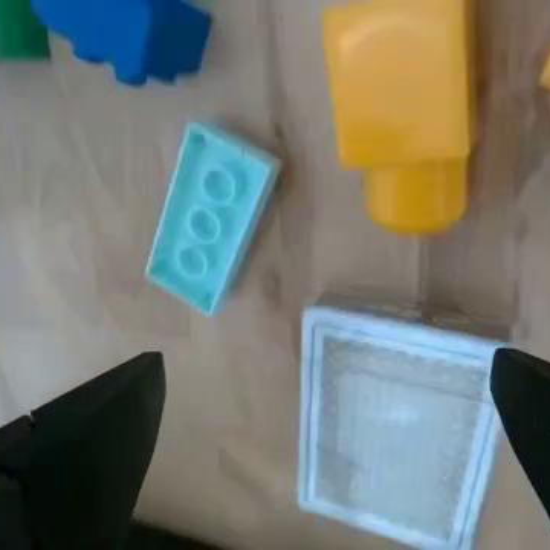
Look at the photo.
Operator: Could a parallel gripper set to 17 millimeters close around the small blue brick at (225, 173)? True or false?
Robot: false
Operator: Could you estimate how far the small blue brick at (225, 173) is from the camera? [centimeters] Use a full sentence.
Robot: Along the camera's viewing axis, the small blue brick at (225, 173) is 17.7 centimeters out.
